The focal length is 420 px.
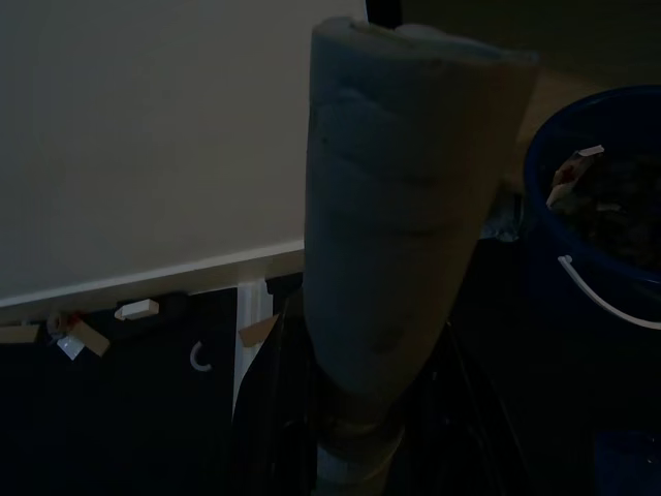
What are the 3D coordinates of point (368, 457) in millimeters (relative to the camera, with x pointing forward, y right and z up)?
(86, 7, -43)

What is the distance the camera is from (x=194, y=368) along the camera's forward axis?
2.060 ft

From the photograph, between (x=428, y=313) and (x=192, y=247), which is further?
(x=192, y=247)

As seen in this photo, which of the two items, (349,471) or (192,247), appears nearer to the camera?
(349,471)

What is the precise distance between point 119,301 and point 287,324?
2.370 feet

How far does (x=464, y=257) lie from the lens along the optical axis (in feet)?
0.197

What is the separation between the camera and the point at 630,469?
1.520ft

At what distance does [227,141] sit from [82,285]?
0.408 metres

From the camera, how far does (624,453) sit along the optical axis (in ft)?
1.544

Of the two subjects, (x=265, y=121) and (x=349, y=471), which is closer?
(x=349, y=471)

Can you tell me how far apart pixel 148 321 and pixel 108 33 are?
44.9 cm

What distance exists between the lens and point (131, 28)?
1.128ft

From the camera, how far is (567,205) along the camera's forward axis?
50.5 centimetres

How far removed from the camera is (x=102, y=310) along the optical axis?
715mm

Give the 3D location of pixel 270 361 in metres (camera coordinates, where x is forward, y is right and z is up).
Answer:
(0.067, -0.010, -0.018)

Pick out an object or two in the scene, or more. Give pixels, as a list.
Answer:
- grey padded handle [398,237]

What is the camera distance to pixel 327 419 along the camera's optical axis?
0.077 meters

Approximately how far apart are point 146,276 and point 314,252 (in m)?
0.660
